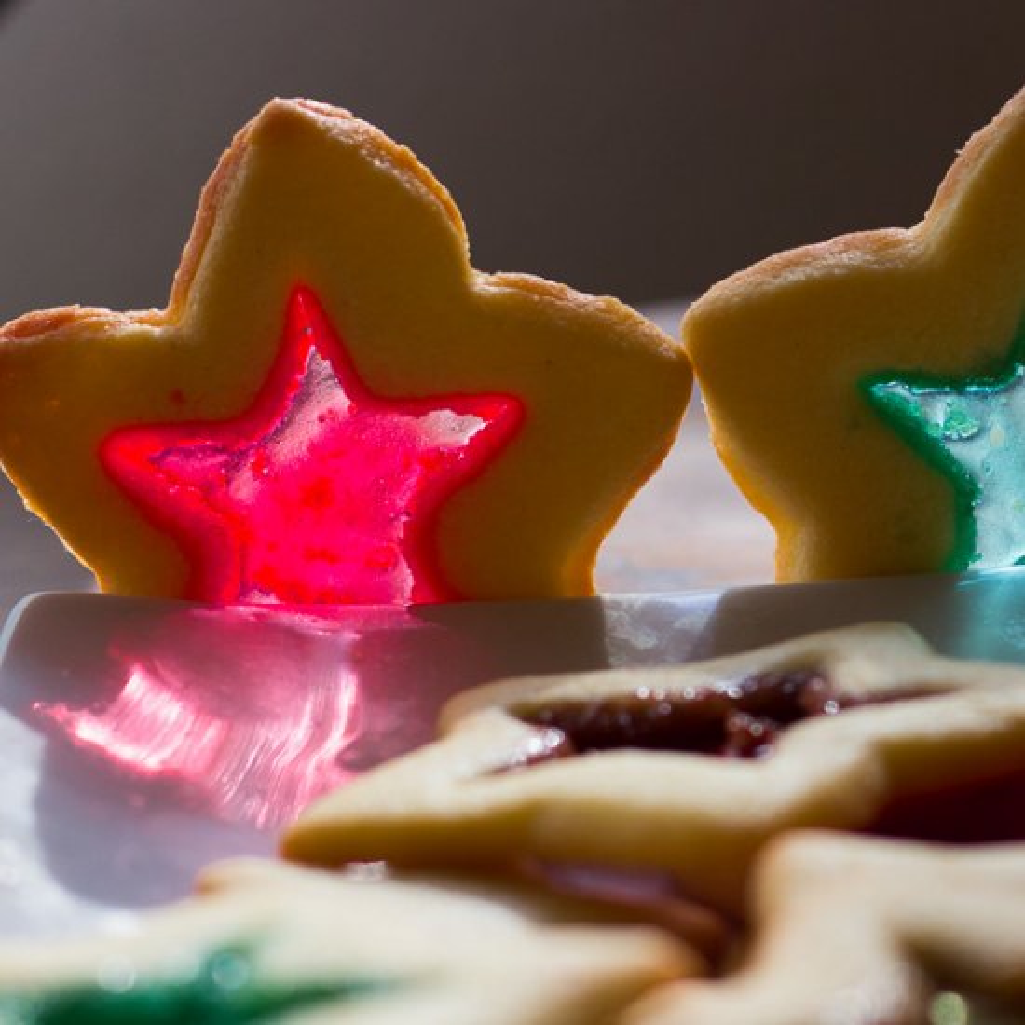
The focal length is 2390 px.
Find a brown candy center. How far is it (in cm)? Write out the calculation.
Pixel: (696, 714)
Opposite edges: (520, 718), (852, 703)
Span in pixels = sqrt((852 - 520)^2 + (718 - 703)^2) = 332 px
Real span: about 2.8 cm
Distance = focal length * real span / span in pixels = 2390 * 2.8 / 332 = 20.2 cm
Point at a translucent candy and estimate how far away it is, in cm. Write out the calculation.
Pixel: (314, 481)
Opposite edges: (135, 500), (511, 437)
Span in pixels = sqrt((511 - 135)^2 + (500 - 437)^2) = 381 px
Real span: about 3.7 cm
Distance = focal length * real span / span in pixels = 2390 * 3.7 / 381 = 23.2 cm
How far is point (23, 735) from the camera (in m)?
0.204
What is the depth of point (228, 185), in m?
0.226
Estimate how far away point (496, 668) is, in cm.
21.9
